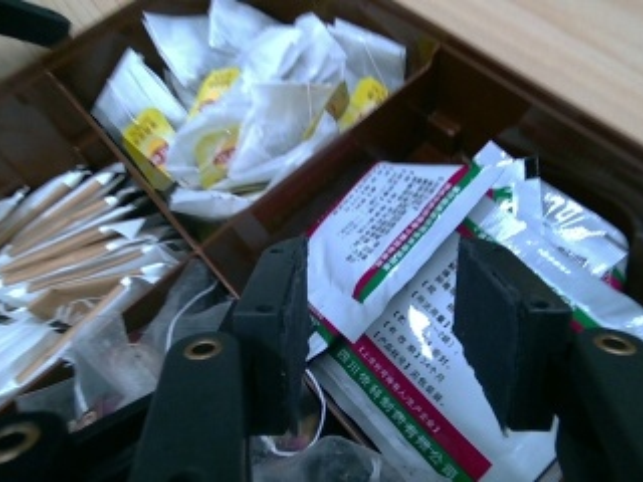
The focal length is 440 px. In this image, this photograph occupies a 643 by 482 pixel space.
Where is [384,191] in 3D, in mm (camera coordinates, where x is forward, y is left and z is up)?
(162, -24, 18)

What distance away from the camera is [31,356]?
0.15 meters

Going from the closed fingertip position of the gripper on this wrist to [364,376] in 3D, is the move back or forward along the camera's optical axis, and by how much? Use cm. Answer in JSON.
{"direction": "forward", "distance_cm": 2.4}

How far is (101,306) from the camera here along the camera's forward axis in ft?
0.49

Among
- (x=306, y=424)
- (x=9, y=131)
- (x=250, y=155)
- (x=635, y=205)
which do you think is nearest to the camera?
(x=306, y=424)

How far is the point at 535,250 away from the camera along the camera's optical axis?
0.420 ft

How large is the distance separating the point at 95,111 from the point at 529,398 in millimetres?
230

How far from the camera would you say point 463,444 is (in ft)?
0.40

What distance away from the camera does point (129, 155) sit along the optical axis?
214 millimetres

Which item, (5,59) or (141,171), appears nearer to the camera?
(141,171)

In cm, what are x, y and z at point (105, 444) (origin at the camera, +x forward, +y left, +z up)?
(6.2, 3.0, -2.8)

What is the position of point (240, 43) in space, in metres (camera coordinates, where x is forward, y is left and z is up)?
(0.216, 0.040, 0.097)

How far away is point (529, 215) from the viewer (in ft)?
0.49

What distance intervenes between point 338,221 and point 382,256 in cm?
3.0

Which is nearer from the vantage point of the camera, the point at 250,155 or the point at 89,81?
the point at 250,155

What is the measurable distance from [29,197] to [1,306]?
0.07m

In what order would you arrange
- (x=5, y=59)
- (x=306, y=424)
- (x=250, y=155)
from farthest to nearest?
(x=5, y=59), (x=250, y=155), (x=306, y=424)

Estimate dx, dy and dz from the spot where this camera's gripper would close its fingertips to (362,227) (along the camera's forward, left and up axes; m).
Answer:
(0.044, 0.001, 0.011)

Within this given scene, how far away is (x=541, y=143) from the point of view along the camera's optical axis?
0.16 m

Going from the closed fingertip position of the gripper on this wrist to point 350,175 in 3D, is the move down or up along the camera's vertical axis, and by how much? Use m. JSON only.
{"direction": "up", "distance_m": 0.034}

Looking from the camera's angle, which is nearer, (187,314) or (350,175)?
(187,314)

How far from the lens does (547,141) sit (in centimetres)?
16.0

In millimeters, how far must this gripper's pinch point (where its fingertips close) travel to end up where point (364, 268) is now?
31

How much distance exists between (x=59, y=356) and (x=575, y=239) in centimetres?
18.1

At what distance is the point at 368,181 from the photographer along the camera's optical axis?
17.3 cm

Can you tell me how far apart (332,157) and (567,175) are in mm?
92
